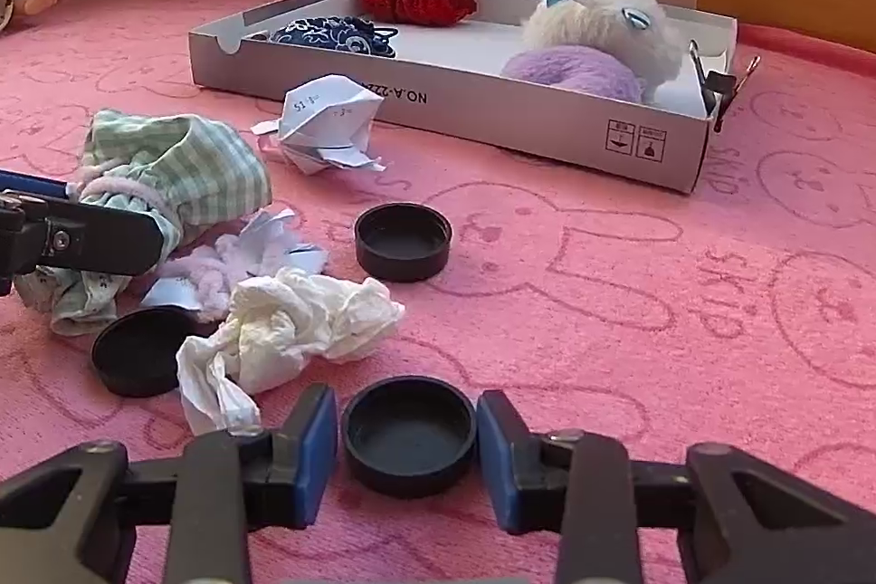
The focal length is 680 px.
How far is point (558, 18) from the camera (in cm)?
33.6
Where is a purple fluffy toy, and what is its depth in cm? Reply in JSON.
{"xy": [571, 66], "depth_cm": 31.2}
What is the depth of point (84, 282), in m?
0.184
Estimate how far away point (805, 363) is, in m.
0.185
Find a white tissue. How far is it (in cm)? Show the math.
Pixel: (294, 315)
Endpoints: (181, 399), (354, 284)
Size in the image = √((354 − 181)² + (399 − 284)²) = 208 px
Actual size ≈ 5.6 cm
Depth = focal length × actual size ÷ size in the image = 680 × 5.6 ÷ 208 = 18.3 cm
